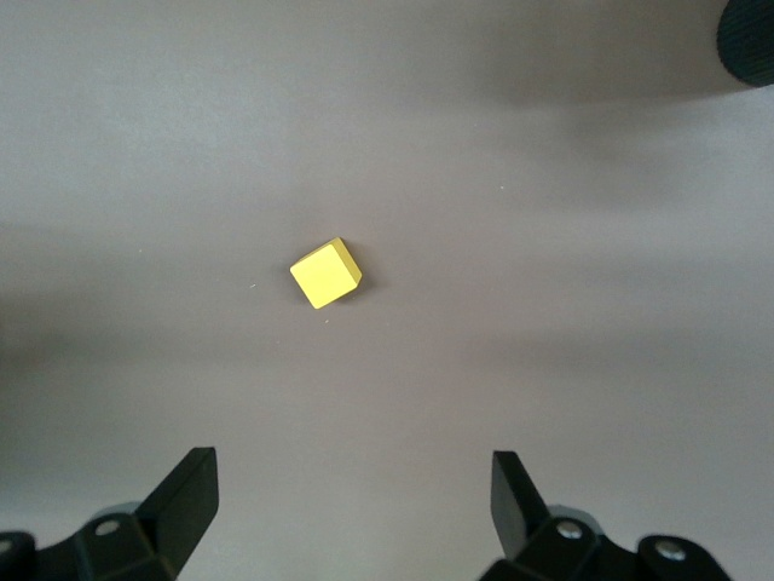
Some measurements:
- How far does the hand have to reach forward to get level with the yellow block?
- about 29.4 centimeters
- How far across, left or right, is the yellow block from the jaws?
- 4.7 centimeters left
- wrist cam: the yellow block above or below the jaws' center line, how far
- 4.5 centimeters up
